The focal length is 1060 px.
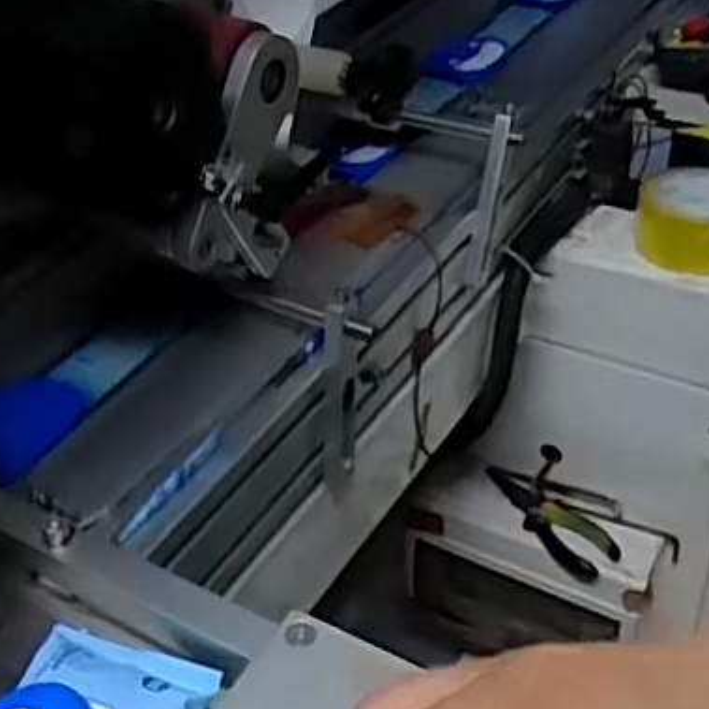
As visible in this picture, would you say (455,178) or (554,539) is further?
(554,539)

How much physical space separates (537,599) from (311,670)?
26.28 inches

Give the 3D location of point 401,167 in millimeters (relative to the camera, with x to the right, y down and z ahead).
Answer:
(36, -146, 825)

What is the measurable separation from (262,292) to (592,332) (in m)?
0.371

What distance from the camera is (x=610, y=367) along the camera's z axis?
944mm

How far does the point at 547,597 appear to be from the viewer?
1.042 meters

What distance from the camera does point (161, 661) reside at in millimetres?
463

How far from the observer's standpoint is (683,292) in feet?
2.835

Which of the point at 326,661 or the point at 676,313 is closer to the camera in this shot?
the point at 326,661

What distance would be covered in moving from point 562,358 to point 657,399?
0.293 ft

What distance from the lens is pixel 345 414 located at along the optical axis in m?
0.679

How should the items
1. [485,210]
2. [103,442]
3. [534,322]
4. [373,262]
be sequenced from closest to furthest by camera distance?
[103,442]
[373,262]
[485,210]
[534,322]

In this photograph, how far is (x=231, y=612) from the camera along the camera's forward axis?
0.460m

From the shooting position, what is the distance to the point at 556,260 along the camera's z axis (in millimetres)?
897

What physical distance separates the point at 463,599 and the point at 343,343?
56.0 cm

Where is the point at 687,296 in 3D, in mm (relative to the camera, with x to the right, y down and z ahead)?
(268, -47, 863)

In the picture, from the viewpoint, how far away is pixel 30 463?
572 millimetres

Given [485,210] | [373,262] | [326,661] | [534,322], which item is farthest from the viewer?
[534,322]

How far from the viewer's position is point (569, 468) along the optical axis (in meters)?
1.039

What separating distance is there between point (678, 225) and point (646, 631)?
423mm

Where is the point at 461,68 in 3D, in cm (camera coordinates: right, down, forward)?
(9.7, -26.0, 96.1)

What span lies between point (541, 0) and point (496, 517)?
1.727 feet

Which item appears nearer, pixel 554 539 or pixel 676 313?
pixel 676 313
